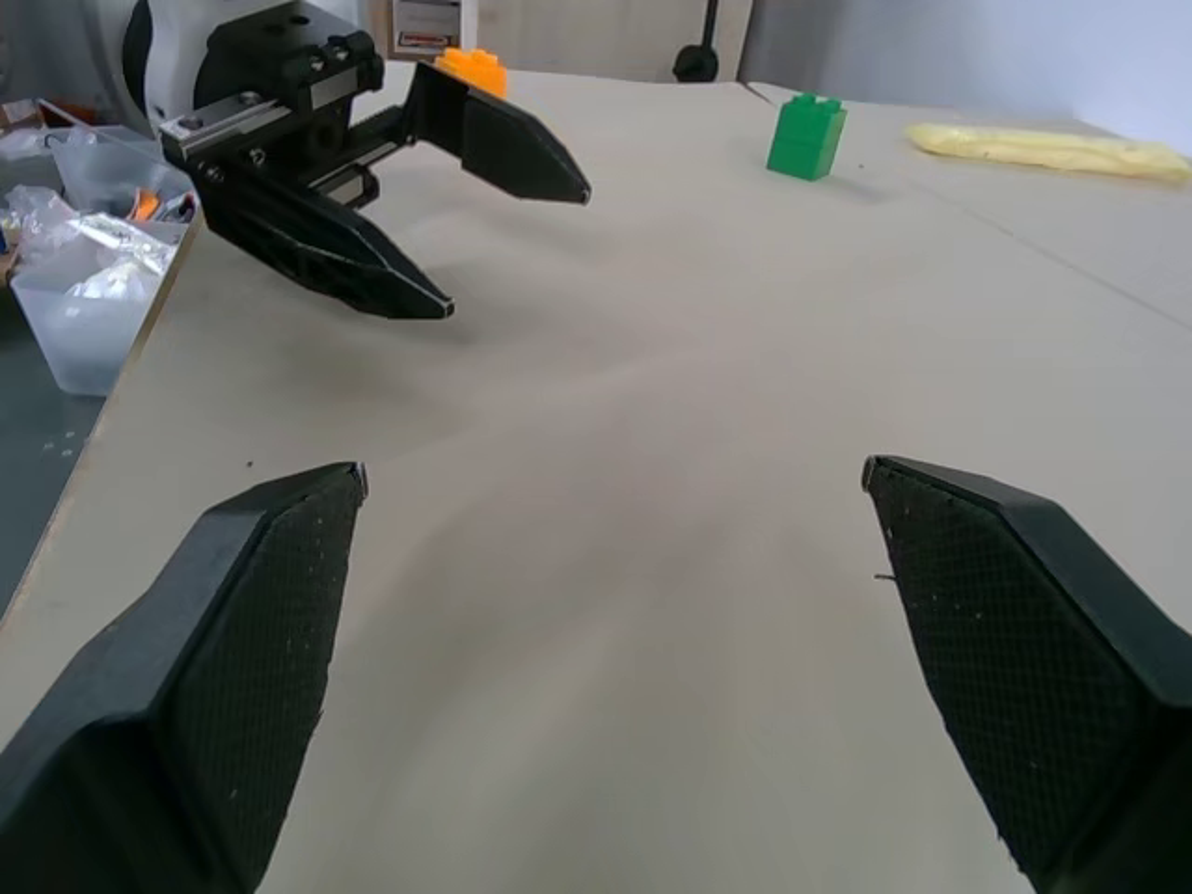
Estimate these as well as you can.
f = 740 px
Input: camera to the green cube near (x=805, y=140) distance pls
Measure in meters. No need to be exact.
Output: Approximately 0.43 m.
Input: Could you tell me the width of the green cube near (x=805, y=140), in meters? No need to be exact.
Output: Approximately 0.04 m.
